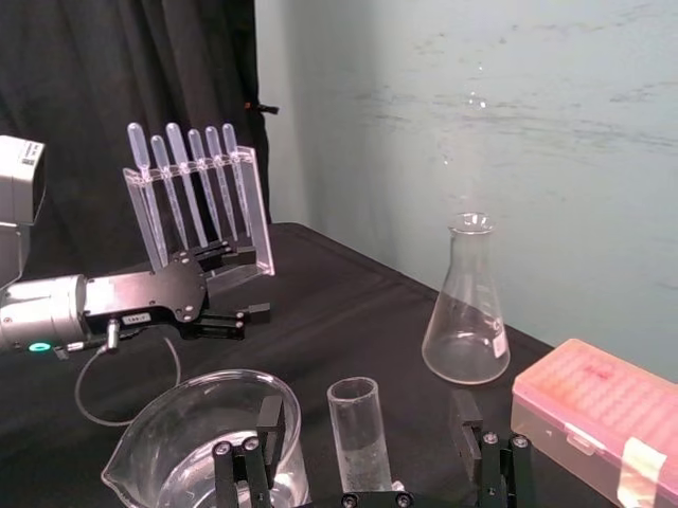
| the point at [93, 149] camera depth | 102.1 cm |
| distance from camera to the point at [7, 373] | 47.0 cm |
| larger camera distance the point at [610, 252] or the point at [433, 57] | The point at [433, 57] |
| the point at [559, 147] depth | 62.2 cm |
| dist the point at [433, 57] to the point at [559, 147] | 29.2 cm |
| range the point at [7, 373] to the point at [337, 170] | 85.9 cm |
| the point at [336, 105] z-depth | 105.3 cm |
